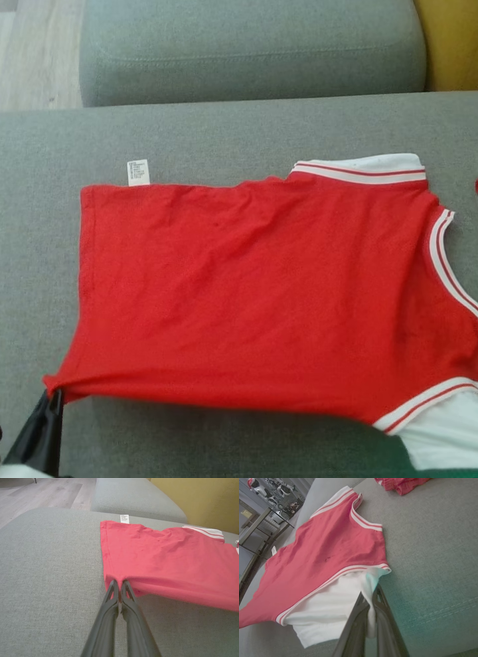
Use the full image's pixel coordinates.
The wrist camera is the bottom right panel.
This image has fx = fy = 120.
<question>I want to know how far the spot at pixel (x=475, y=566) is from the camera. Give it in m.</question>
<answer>0.114</answer>
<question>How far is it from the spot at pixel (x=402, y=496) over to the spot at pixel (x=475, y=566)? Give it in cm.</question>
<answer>17.9</answer>
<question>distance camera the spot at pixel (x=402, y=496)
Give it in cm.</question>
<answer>23.0</answer>
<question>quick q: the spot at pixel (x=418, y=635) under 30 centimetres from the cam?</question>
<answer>Yes.</answer>
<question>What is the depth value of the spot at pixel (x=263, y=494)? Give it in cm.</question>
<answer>315.5</answer>
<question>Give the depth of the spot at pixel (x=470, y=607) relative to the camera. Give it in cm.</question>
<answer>10.8</answer>
